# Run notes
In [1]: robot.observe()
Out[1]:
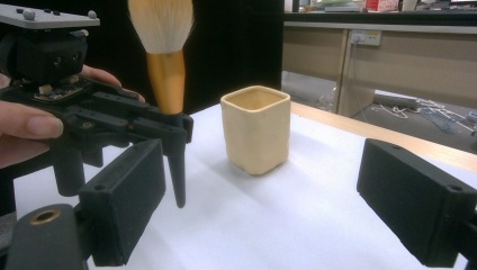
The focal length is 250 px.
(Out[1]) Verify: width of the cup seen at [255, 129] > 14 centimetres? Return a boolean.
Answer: false
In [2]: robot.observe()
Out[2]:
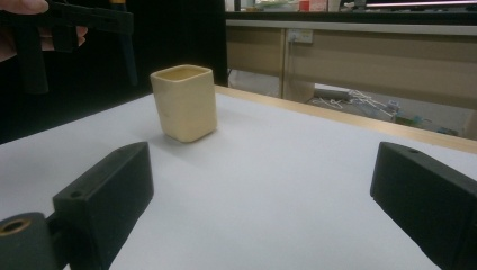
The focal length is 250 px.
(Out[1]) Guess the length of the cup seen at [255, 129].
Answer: It measures roughly 14.1 centimetres.
